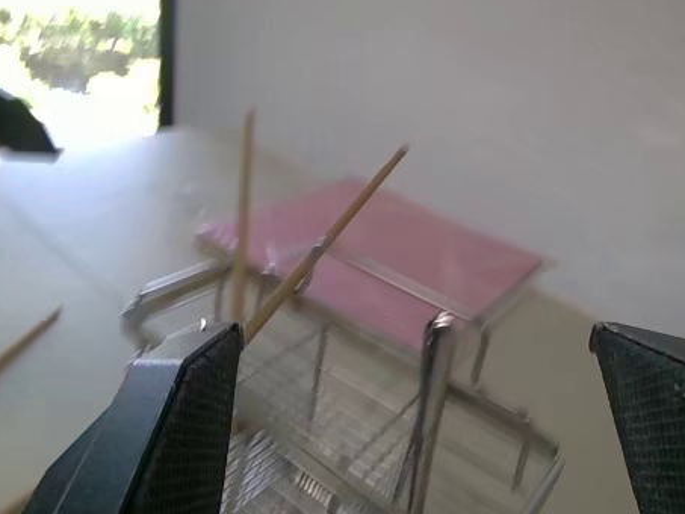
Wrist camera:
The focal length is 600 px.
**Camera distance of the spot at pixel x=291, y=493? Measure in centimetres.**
About 35.3 cm.

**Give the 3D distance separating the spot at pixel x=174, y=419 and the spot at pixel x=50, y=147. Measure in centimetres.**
About 28.1 cm.

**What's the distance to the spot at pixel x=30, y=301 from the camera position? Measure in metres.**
About 0.513 m.

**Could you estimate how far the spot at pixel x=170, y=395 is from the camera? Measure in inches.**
About 2.7 in.

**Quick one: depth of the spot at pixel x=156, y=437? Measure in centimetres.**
About 6.3 cm.

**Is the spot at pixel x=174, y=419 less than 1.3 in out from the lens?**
No.

